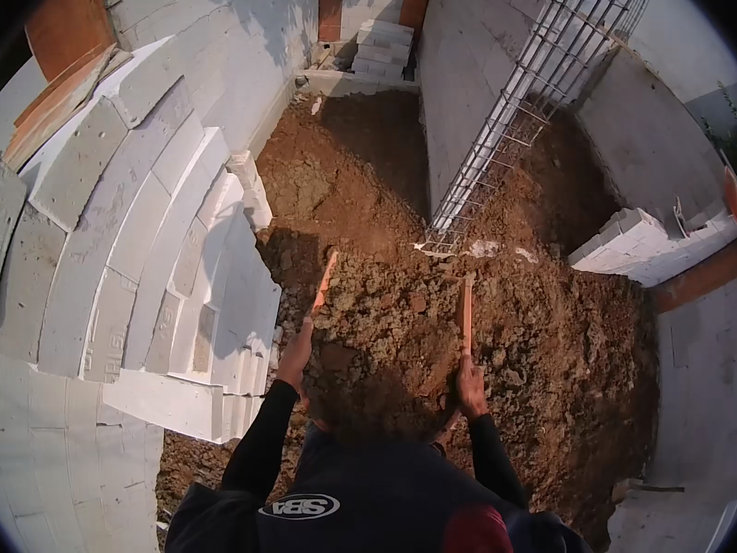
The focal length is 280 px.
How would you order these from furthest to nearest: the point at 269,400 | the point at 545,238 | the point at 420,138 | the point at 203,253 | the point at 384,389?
the point at 420,138 → the point at 545,238 → the point at 203,253 → the point at 384,389 → the point at 269,400

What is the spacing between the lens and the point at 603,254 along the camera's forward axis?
1.32 m

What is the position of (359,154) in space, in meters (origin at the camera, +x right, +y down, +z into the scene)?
(-0.058, -0.835, 1.815)

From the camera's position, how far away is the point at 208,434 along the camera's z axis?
27.42 inches

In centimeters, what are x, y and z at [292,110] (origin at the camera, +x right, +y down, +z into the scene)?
(-65.6, -146.2, 211.1)

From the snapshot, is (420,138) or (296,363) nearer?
(296,363)

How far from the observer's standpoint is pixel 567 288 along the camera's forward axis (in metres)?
1.51

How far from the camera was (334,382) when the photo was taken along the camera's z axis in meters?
0.54

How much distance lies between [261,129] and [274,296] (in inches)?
53.44

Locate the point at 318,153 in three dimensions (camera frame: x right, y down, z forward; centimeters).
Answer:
(-35.9, -89.3, 189.4)

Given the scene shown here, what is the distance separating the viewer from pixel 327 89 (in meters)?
2.11

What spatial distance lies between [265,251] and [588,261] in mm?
1998

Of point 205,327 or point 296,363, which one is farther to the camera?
point 205,327

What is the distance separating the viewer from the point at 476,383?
1.663 ft

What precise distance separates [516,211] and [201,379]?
200.2cm

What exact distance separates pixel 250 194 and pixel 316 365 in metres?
1.02

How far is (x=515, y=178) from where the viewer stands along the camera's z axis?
72.69 inches

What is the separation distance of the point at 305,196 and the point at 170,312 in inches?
52.17

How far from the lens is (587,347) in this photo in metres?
1.31

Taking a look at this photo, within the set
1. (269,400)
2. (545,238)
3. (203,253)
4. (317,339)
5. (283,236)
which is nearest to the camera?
(269,400)

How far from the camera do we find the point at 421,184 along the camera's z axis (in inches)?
70.86

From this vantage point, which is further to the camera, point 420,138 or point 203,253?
point 420,138

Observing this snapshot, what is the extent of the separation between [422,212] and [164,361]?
1.57 metres
